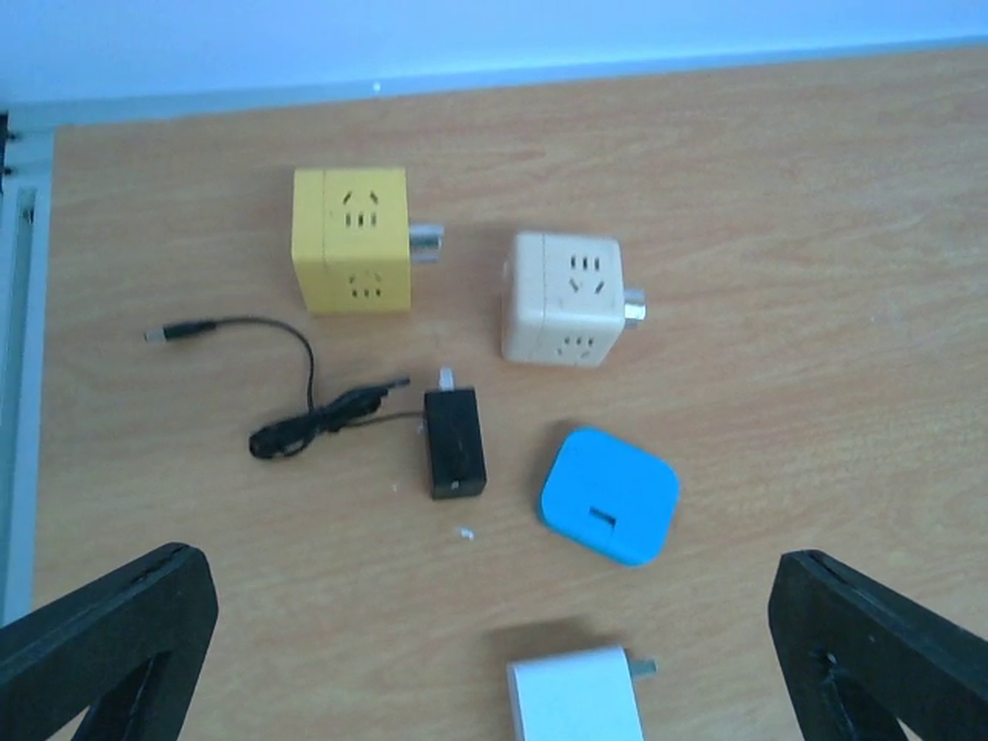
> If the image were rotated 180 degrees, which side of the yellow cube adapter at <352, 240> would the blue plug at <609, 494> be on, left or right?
left
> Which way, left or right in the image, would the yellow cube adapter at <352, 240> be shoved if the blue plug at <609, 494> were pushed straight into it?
left
